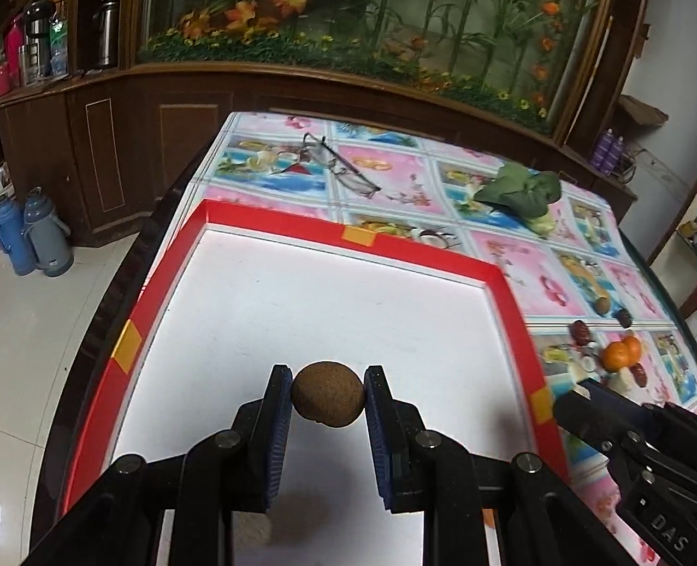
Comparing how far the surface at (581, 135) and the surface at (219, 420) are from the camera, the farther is the surface at (581, 135).
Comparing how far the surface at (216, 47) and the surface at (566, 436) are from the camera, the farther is the surface at (216, 47).
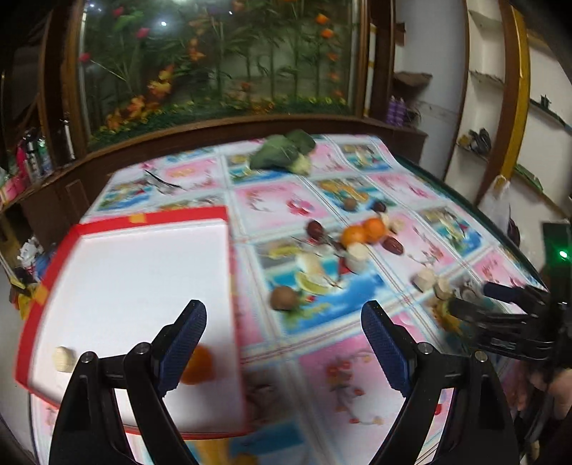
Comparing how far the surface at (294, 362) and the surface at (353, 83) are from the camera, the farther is the surface at (353, 83).
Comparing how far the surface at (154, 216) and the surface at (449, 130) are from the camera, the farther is the surface at (449, 130).
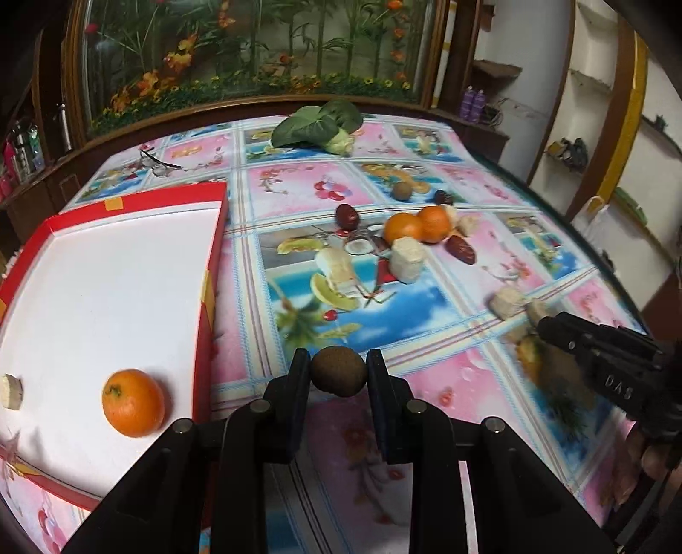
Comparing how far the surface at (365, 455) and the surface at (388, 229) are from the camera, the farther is the surface at (388, 229).
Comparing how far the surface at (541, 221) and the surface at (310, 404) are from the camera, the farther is the surface at (541, 221).
